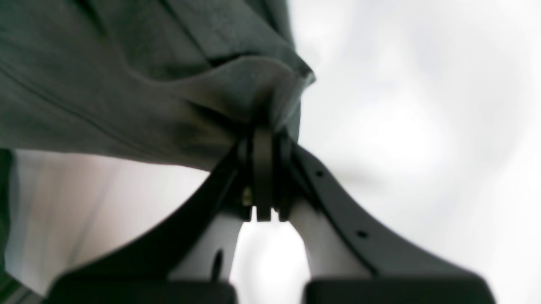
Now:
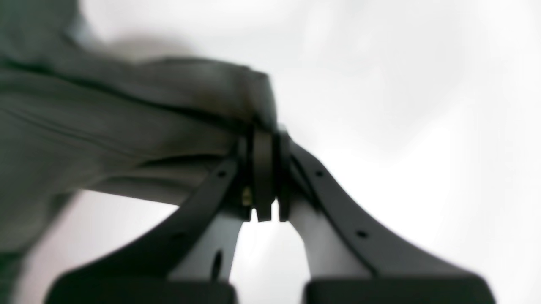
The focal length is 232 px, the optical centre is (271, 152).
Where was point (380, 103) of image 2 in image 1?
out of view
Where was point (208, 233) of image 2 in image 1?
on the gripper
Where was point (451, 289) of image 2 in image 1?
on the gripper
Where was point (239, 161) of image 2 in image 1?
on the gripper
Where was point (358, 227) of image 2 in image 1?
on the gripper
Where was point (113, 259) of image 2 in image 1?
on the gripper
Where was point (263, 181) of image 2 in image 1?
on the gripper
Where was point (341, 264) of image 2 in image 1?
on the gripper
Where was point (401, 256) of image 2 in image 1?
on the gripper
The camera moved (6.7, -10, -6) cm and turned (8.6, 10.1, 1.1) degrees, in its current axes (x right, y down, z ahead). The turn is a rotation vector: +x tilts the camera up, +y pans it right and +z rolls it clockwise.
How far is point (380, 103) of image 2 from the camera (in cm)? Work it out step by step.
Same point in image 1: out of view, so can't triangulate
Estimated depth ≈ 20.4 cm
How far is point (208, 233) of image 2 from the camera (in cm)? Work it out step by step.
Same point in image 1: it moves with the camera, so can't triangulate
Estimated depth ≈ 6.1 cm
